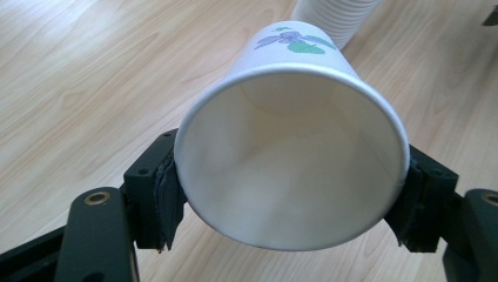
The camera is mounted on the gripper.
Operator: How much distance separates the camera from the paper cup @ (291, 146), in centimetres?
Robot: 11.9 centimetres
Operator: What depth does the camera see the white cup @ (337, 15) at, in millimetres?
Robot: 241 millimetres
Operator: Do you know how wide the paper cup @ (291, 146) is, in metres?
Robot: 0.064 metres
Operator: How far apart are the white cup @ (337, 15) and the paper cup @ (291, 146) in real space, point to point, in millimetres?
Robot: 184 millimetres
